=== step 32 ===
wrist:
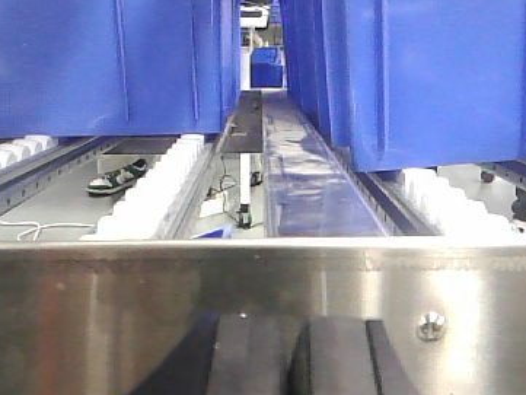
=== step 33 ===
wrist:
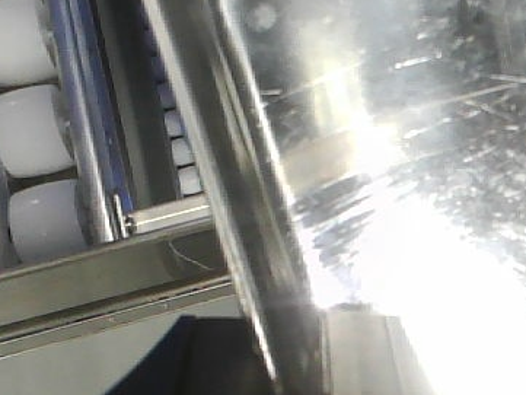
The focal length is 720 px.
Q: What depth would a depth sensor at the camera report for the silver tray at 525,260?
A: Around 14.5 cm
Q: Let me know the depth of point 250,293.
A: Around 12.0 cm
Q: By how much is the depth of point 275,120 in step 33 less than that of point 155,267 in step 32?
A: 7.3 cm
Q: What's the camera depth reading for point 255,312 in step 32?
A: Around 21.6 cm
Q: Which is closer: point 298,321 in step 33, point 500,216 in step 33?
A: Point 298,321 in step 33
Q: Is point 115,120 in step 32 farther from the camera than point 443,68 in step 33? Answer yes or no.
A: Yes
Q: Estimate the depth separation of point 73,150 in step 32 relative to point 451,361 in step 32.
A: Around 49.0 cm
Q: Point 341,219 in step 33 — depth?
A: Around 13.9 cm
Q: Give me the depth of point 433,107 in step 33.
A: Around 14.5 cm
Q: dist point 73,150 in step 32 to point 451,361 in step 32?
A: Around 55.5 cm
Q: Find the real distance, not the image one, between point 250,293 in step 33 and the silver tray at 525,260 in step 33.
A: Around 6.0 cm
